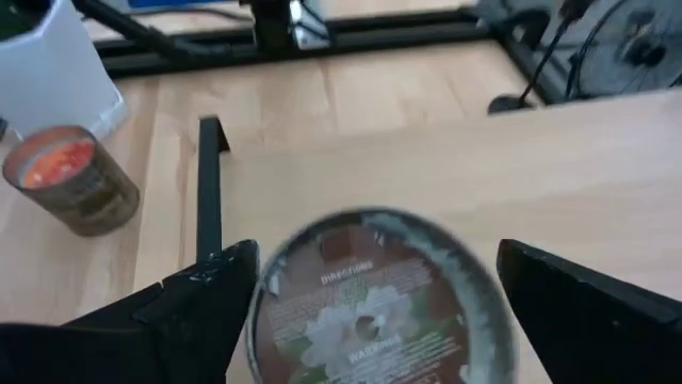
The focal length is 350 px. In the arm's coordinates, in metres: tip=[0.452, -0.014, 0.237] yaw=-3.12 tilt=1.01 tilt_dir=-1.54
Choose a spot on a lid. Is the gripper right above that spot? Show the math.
Lid: at (373, 309)
Going straight down, the gripper lands at: (373, 273)
Offset right in the image: about 0.000 m
Offset up in the image: about -0.012 m
Image right, in the arm's axes = (cos(yaw), sin(yaw)) = (cos(-3.12), sin(-3.12)) = (-1.000, -0.022)
Image up, in the arm's axes = (-sin(yaw), cos(yaw)) = (0.022, -1.000)
Move = offset right * image right + offset up * image up = 0.000 * (-1.000, -0.022) + (-0.012) * (0.022, -1.000) = (0.000, 0.012) m
New position = tip + move = (0.452, -0.014) + (0.000, 0.012) = (0.452, -0.002) m
Distance to move = sqrt(0.000^2 + 0.012^2) = 0.012 m
Lined up (within 0.02 m)? 0.012 < 0.02, so yes
